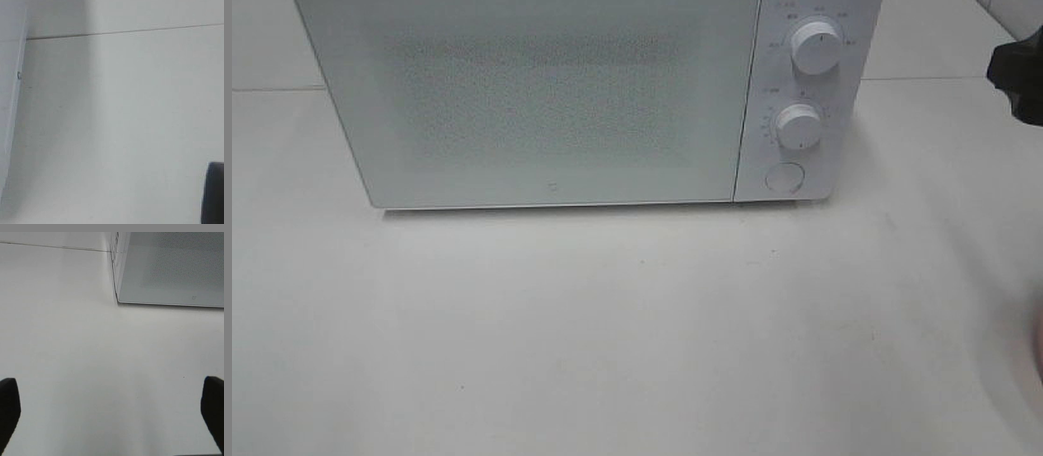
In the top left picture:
the surface at 53,131 vs the surface at 16,220, which is further away
Use a full sentence. -> In terms of distance to the camera, between the surface at 53,131 and the surface at 16,220 the larger belongs to the surface at 53,131.
From where this photo was taken, how far away is the surface at 83,172? Use a full sentence. -> The surface at 83,172 is at a depth of 14.9 in.
Need depth of the surface at 119,215 from the camera. Use a full sentence. -> The camera depth at the surface at 119,215 is 13.9 in.
